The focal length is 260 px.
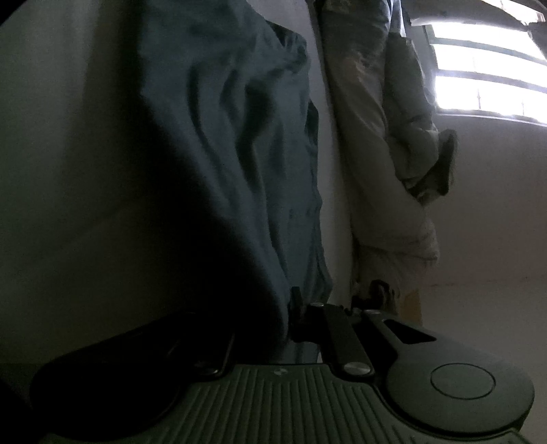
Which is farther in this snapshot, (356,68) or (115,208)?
(356,68)

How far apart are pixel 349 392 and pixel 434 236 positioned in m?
1.09

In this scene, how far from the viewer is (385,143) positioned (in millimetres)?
657

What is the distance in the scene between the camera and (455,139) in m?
0.68

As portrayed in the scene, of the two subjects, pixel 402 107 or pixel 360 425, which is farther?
pixel 402 107

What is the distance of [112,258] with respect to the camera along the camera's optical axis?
0.09 metres

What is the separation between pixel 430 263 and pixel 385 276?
21.8 cm

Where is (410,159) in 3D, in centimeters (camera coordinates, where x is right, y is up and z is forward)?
(40.6, 23.3, 71.6)

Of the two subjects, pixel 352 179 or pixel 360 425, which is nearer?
pixel 360 425

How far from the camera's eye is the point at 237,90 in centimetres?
14.2

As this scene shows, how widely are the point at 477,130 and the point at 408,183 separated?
73.7 cm

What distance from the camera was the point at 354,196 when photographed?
77.7 cm

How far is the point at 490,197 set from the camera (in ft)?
3.54

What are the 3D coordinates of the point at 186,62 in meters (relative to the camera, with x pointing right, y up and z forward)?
(-0.049, 0.089, 0.105)

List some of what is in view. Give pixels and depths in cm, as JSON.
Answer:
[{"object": "white bed sheet", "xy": [68, 171], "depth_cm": 6.4}, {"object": "blue garment", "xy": [239, 137], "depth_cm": 14.3}]

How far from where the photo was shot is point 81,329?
0.220ft

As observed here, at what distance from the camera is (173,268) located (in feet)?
0.37

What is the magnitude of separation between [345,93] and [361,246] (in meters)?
0.59
